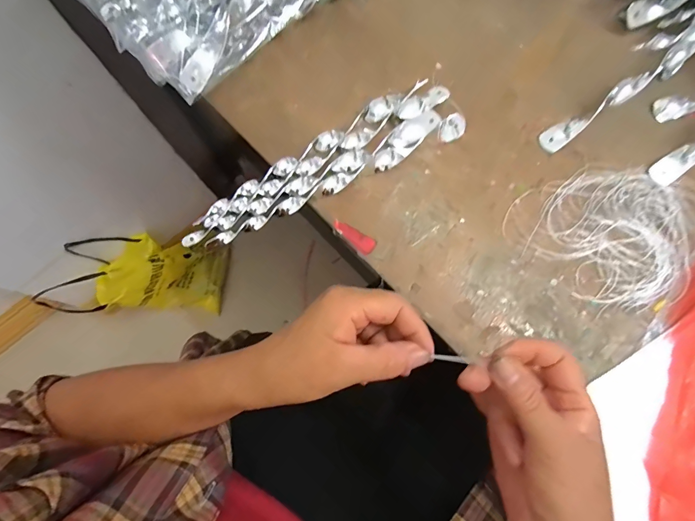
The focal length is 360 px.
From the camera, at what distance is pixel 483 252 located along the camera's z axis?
361mm

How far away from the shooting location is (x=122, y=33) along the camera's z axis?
33.3 centimetres

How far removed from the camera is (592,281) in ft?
1.145

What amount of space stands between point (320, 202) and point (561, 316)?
0.853 feet

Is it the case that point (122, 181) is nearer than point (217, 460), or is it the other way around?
point (217, 460)

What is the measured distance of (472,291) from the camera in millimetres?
350

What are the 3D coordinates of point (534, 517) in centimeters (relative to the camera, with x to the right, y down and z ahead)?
(11.0, 15.1, 21.2)

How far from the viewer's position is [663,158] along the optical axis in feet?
1.252

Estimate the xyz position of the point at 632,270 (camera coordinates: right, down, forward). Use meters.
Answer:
(0.278, 0.010, 0.350)

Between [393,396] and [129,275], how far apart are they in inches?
28.55

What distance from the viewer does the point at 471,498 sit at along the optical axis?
37.2cm

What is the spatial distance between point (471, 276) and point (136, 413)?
298 mm

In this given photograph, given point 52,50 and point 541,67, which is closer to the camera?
point 541,67

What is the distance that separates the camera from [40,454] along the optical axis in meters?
0.213

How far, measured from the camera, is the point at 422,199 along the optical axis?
380mm

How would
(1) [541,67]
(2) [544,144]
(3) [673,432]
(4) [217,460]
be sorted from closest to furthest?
(4) [217,460], (3) [673,432], (2) [544,144], (1) [541,67]

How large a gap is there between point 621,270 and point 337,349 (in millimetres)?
305

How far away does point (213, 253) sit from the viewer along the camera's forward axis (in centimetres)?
106.1

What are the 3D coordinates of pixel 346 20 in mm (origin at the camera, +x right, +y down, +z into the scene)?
(-1, -302, 457)

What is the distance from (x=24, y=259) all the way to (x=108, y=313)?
31.3 centimetres

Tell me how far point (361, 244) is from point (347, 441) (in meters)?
0.233

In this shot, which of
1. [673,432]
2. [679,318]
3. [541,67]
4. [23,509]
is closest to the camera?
[23,509]
